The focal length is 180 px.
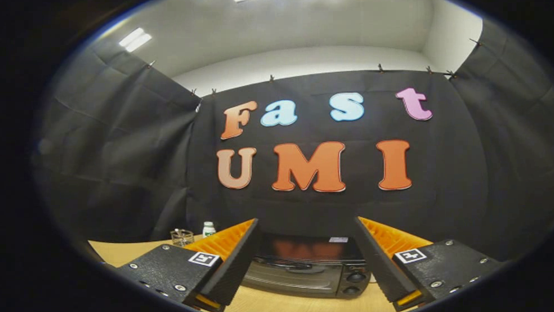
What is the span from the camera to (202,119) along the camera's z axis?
127.0 cm

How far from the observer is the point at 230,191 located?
41.01 inches

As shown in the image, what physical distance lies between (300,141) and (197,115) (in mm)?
882

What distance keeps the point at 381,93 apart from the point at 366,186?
574mm

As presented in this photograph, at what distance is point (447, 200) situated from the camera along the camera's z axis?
56.4 centimetres

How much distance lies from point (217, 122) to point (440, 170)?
1.374 metres

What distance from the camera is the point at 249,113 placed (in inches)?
44.02

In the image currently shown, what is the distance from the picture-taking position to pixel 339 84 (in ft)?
3.050

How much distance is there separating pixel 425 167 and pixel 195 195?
1374 millimetres

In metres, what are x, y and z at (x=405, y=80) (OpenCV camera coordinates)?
(0.719, -0.515, 0.776)

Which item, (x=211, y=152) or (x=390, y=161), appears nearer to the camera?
(x=390, y=161)

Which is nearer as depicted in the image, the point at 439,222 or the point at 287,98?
the point at 439,222

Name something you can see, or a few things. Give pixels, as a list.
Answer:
- small clear glass container [183, 237]
- green cap [209, 228]
- wooden table [290, 307]
- black toaster oven [304, 272]

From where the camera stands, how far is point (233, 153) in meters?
1.084

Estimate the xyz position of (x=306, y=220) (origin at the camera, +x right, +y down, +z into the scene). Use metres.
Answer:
(0.136, 0.358, 0.828)

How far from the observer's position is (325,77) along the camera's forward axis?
976 millimetres

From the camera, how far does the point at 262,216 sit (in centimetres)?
92.5

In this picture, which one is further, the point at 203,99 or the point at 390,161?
the point at 203,99
